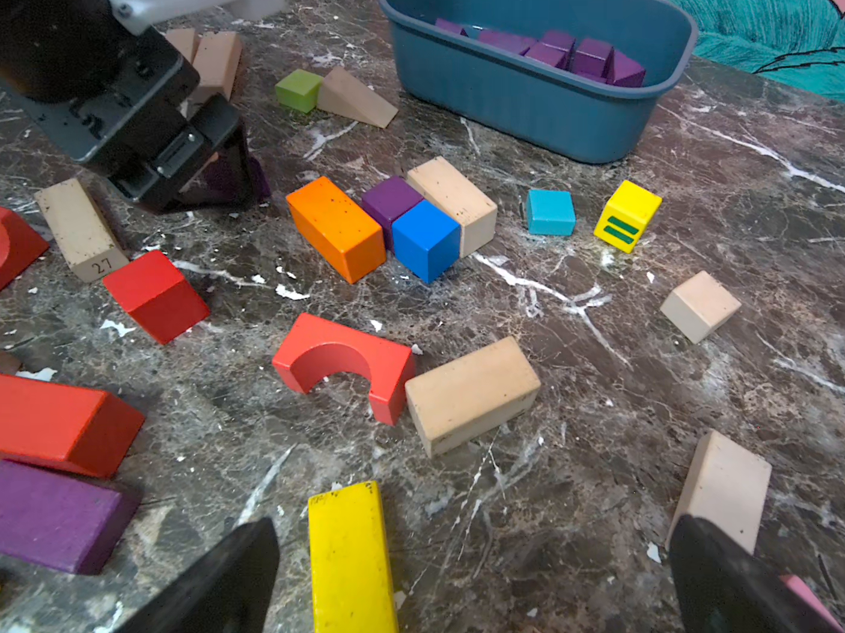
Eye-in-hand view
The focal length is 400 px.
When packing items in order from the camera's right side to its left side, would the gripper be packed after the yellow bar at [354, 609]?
No.

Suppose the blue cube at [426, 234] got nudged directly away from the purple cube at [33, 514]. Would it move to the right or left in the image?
Right.

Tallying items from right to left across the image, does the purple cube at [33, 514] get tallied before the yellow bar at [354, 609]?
No.

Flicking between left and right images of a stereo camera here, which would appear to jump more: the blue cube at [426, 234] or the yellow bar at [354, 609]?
The yellow bar.

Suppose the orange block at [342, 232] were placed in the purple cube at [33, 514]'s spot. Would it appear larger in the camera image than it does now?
Yes.

